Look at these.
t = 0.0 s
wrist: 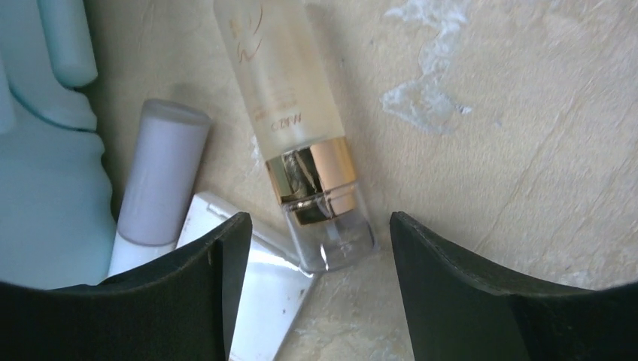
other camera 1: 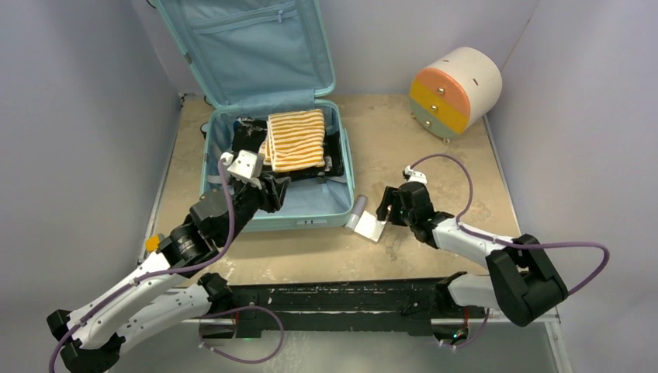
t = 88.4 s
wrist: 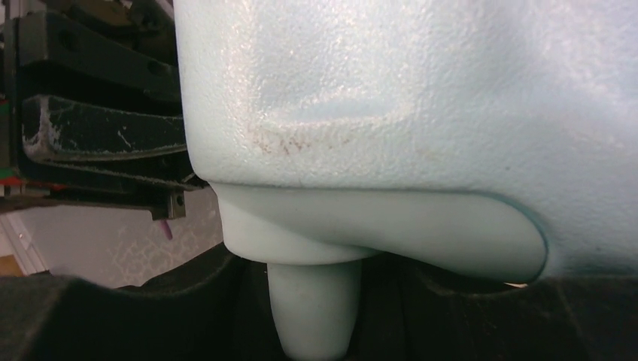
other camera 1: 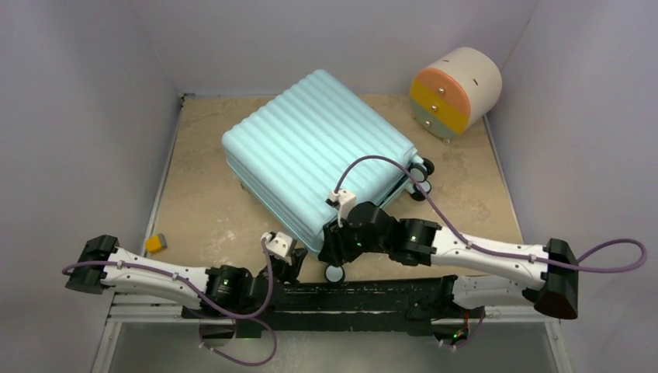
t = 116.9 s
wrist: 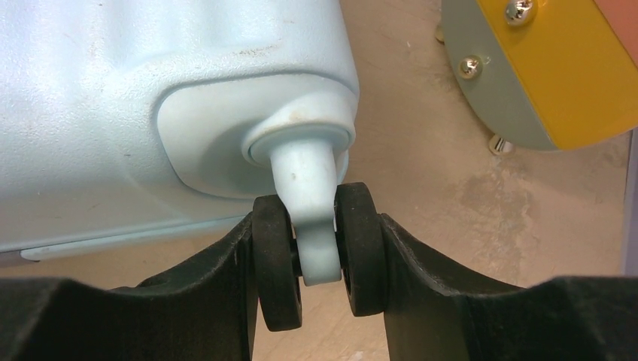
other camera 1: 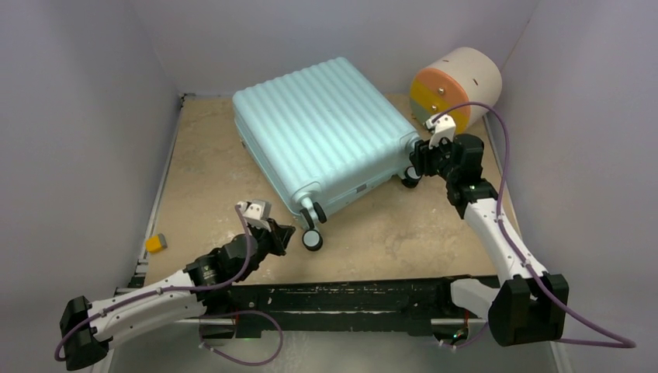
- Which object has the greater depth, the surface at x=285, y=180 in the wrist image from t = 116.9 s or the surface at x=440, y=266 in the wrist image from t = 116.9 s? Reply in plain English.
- Of the two, the surface at x=285, y=180 in the wrist image from t = 116.9 s and the surface at x=440, y=266 in the wrist image from t = 116.9 s, the farther is the surface at x=285, y=180 in the wrist image from t = 116.9 s.
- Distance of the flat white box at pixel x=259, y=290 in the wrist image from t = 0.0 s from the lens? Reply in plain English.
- The flat white box at pixel x=259, y=290 in the wrist image from t = 0.0 s lies at roughly 168 mm from the camera.
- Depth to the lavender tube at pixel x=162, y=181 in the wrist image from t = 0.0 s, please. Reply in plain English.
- The lavender tube at pixel x=162, y=181 in the wrist image from t = 0.0 s lies at roughly 159 mm from the camera.
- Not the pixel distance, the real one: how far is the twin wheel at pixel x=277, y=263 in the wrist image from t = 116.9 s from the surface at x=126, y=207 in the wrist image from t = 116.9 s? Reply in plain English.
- A string stretched from the twin wheel at pixel x=277, y=263 in the wrist image from t = 116.9 s to the surface at x=126, y=207 in the wrist image from t = 116.9 s would measure 82 mm.
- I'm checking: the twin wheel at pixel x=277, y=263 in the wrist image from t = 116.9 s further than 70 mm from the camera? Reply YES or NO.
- YES.
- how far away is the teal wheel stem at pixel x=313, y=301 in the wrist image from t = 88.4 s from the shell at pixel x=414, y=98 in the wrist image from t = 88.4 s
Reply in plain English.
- Measured point to point, the shell at pixel x=414, y=98 in the wrist image from t = 88.4 s and the teal wheel stem at pixel x=313, y=301 in the wrist image from t = 88.4 s are 54 mm apart.
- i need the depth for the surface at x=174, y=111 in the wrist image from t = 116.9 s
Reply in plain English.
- By my estimate, the surface at x=174, y=111 in the wrist image from t = 116.9 s is 116 mm from the camera.
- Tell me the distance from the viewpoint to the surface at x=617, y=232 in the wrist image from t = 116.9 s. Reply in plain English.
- Seen from the camera, the surface at x=617, y=232 in the wrist image from t = 116.9 s lies at a depth of 358 mm.
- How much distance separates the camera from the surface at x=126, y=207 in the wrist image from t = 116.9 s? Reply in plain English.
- Seen from the camera, the surface at x=126, y=207 in the wrist image from t = 116.9 s lies at a depth of 146 mm.
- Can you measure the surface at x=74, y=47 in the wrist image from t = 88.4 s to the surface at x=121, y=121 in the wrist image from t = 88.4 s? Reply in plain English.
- The real-world distance between the surface at x=74, y=47 in the wrist image from t = 88.4 s and the surface at x=121, y=121 in the wrist image from t = 88.4 s is approximately 31 mm.
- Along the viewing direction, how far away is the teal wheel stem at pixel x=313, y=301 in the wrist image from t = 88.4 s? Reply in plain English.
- By my estimate, the teal wheel stem at pixel x=313, y=301 in the wrist image from t = 88.4 s is 82 mm from the camera.
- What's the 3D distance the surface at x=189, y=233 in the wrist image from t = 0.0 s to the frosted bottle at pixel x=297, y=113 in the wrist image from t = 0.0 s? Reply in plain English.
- A straight line from the surface at x=189, y=233 in the wrist image from t = 0.0 s to the frosted bottle at pixel x=297, y=113 in the wrist image from t = 0.0 s would be 92 mm long.
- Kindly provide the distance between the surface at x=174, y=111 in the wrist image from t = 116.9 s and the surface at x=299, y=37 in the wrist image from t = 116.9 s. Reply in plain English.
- The segment joining the surface at x=174, y=111 in the wrist image from t = 116.9 s and the surface at x=299, y=37 in the wrist image from t = 116.9 s has a length of 53 mm.
